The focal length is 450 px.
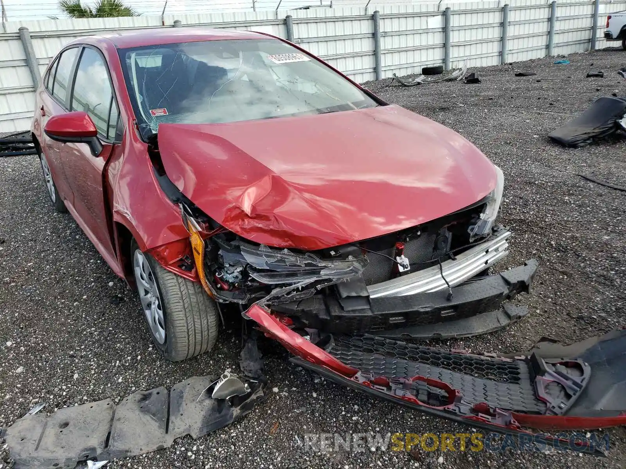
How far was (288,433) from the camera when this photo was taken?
2082 mm

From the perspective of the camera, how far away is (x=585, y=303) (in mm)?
2855

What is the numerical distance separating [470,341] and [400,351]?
0.64m

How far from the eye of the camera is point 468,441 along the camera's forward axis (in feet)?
6.56

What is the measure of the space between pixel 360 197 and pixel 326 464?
118 centimetres

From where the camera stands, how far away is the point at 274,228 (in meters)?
1.95

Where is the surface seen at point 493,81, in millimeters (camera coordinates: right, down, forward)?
(4835, -4121, 12055)

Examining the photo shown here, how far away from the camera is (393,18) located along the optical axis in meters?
14.4

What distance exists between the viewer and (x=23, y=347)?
2781 mm

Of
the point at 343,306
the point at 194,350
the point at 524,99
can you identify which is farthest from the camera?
the point at 524,99

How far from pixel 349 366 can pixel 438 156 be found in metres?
1.27

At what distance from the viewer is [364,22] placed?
1383cm

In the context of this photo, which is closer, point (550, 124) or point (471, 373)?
point (471, 373)

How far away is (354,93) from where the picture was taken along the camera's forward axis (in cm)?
343

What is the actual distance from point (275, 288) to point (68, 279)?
90.6 inches

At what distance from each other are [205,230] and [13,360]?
163 centimetres

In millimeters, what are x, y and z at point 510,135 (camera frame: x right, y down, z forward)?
(2946, -1480, 6703)

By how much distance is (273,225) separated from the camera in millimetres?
1958

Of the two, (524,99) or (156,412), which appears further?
(524,99)

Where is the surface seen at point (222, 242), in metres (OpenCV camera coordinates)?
(-0.42, 0.04, 2.07)

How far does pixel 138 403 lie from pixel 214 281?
0.75 metres

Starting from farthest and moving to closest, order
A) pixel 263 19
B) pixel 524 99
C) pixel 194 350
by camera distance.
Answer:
pixel 263 19 → pixel 524 99 → pixel 194 350

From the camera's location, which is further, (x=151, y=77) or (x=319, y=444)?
(x=151, y=77)
